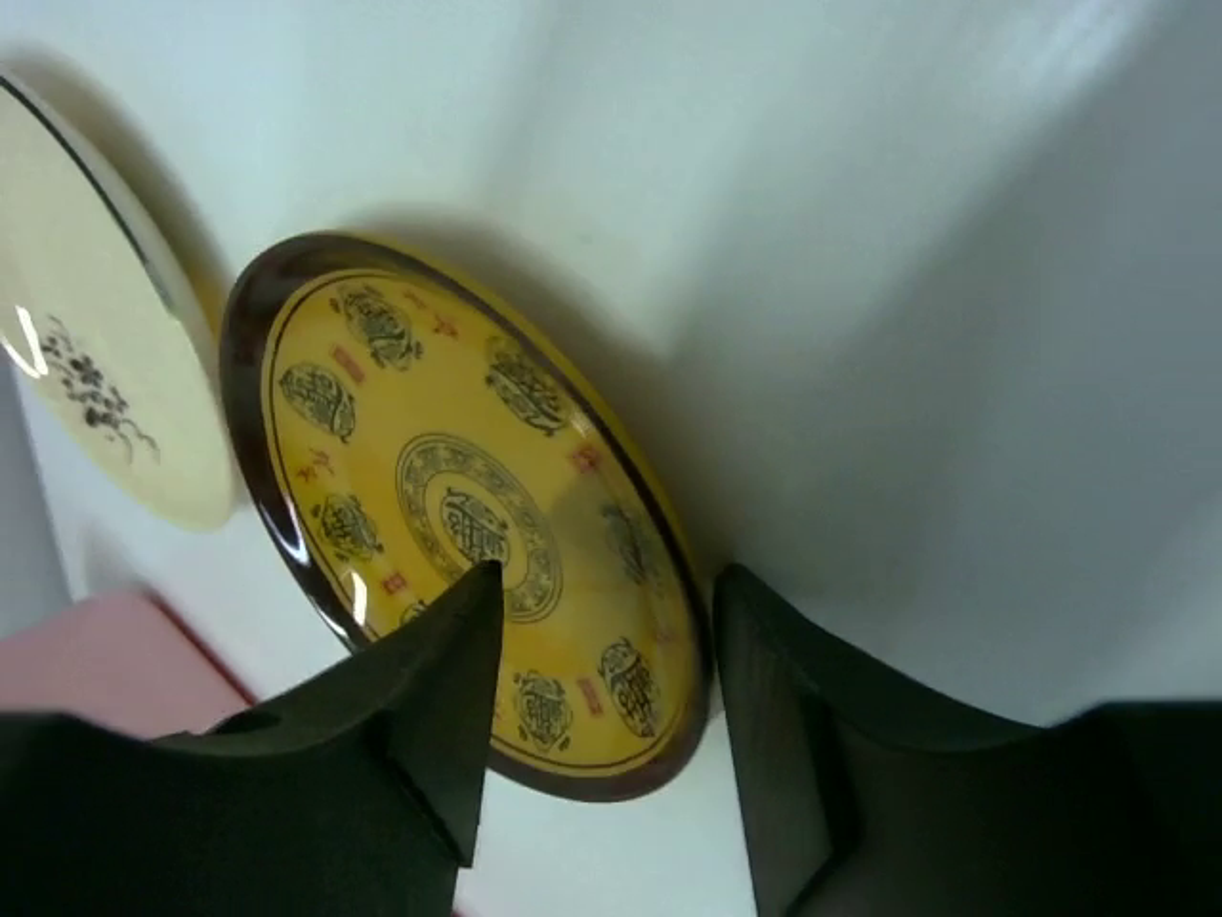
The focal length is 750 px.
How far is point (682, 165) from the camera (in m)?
0.112
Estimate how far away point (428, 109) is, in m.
0.134
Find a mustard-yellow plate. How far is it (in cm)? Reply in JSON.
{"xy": [422, 440], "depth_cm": 17.6}
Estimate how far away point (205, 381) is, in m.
0.219
